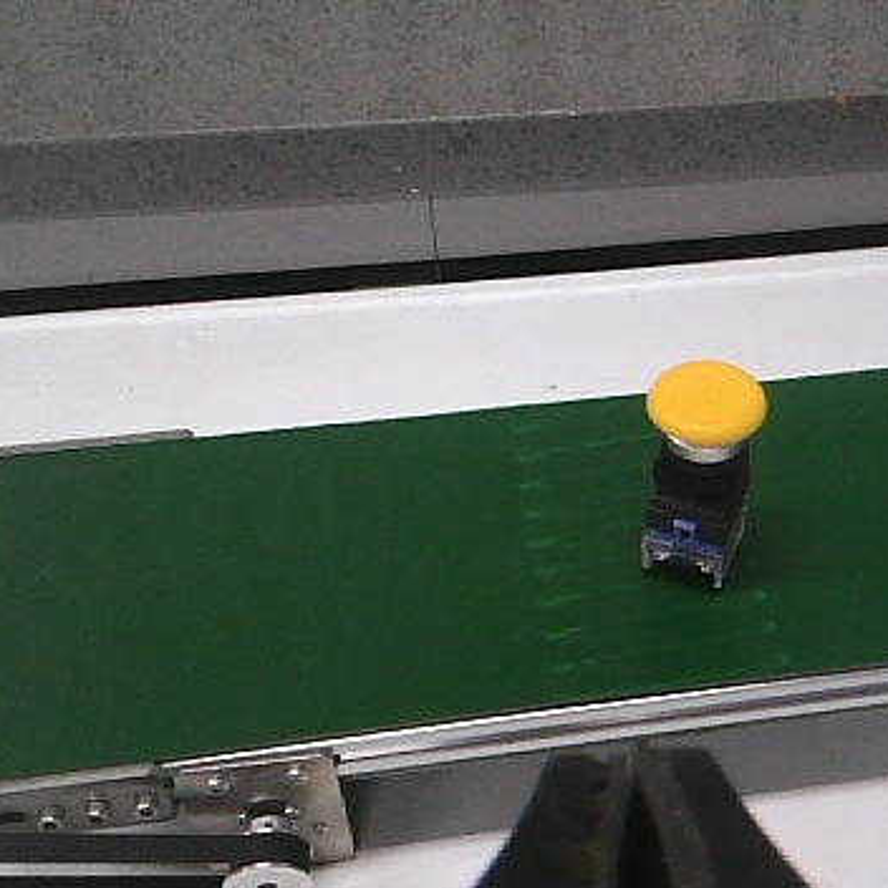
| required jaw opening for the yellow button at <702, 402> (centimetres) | 3.7 |
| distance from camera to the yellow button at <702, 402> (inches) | 15.0 |
